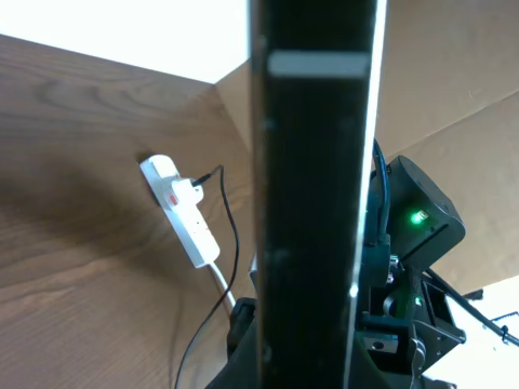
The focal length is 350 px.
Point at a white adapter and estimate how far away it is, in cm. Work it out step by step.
Position in the image: (178, 196)
Endpoints: (158, 155), (215, 258)
Span in pixels = sqrt((215 - 158)^2 + (258 - 155)^2) = 118 px
Physical span: about 20.4 cm
Depth = focal length * physical span / span in pixels = 350 * 20.4 / 118 = 60.5 cm
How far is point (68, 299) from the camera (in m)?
0.393
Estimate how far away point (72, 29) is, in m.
0.526
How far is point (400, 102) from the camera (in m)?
0.845
